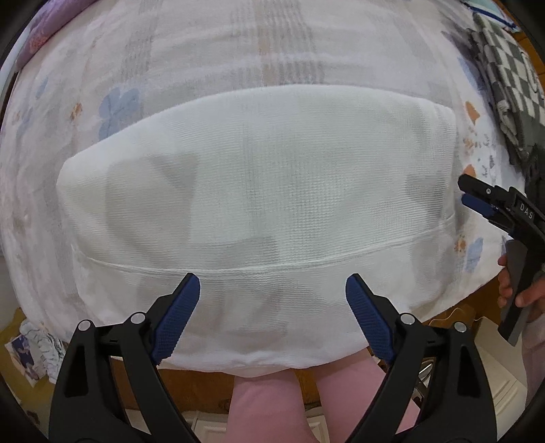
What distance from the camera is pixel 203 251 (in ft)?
0.57

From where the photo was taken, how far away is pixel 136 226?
0.17m

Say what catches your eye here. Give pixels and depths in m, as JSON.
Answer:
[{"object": "patterned bedsheet", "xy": [211, 51], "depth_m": 0.215}, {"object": "folded white garment", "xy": [258, 211], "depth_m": 0.171}]

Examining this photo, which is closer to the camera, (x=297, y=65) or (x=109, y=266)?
(x=109, y=266)

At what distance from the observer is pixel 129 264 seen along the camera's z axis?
0.567ft

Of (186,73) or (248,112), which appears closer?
(248,112)

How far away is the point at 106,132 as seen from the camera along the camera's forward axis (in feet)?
0.72

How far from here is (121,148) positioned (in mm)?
163

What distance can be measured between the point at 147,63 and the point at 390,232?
401mm

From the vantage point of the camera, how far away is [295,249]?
0.18m

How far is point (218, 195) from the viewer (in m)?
0.17

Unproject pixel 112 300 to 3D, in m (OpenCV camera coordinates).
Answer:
(-0.191, 0.095, 0.183)

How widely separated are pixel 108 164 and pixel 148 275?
12.1cm

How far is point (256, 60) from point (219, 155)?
0.557 ft

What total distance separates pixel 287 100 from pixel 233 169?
0.08 m

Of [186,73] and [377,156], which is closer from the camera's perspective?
[377,156]

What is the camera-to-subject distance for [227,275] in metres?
0.18

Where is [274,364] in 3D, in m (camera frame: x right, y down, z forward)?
(0.001, 0.171, 0.208)
